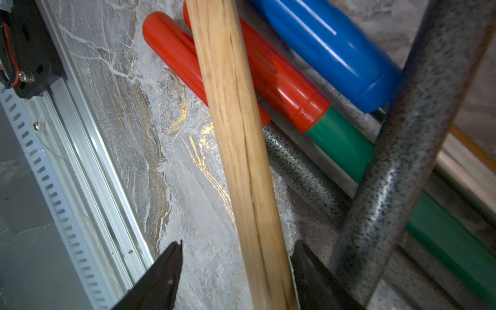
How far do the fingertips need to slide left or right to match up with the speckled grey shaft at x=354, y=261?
Right by 0.056 metres.

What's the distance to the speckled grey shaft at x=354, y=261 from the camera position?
0.084 metres.

